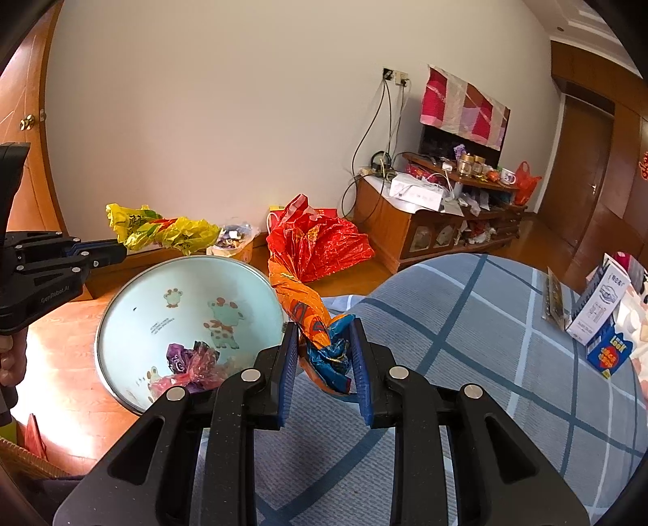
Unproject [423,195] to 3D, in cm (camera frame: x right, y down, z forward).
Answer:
(45.9, -31.1, 101.8)

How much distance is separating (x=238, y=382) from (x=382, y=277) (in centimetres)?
126.5

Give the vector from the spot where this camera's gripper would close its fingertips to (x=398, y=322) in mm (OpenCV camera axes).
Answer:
(75, 19, 104)

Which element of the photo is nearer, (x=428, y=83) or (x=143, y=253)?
(x=428, y=83)

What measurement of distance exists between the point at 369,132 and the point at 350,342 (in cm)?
143.3

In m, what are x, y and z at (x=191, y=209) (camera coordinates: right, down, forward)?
(-0.675, -0.294, 1.163)

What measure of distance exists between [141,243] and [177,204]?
1152 millimetres

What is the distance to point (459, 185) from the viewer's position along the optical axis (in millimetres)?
1131

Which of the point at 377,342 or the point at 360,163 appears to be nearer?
the point at 377,342

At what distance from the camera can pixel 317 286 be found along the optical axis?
47.00 inches

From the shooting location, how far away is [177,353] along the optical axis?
0.981ft

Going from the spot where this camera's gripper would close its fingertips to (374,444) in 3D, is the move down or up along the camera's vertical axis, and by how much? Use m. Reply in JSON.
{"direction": "down", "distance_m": 0.086}

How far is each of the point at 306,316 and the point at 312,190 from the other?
1.331 metres

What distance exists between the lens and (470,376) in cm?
18.9

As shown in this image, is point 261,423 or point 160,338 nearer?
point 261,423

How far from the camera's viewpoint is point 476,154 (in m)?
1.403

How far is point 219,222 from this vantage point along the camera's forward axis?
1.268 metres

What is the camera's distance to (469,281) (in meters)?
0.298

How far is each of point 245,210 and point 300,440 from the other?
1285 millimetres

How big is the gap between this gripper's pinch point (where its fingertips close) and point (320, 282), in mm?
1089

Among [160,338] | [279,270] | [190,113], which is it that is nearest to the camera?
[279,270]

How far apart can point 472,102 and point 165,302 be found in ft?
5.936

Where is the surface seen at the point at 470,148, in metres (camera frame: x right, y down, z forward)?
(1.025, -0.804, 1.352)

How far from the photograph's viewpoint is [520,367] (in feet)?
0.630

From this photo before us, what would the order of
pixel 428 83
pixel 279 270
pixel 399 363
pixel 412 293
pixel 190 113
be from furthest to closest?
pixel 428 83 > pixel 190 113 > pixel 412 293 > pixel 399 363 > pixel 279 270

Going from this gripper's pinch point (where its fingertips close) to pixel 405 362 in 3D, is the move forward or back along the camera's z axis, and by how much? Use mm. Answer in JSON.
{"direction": "forward", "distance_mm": 67}

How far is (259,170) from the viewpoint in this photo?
3.924ft
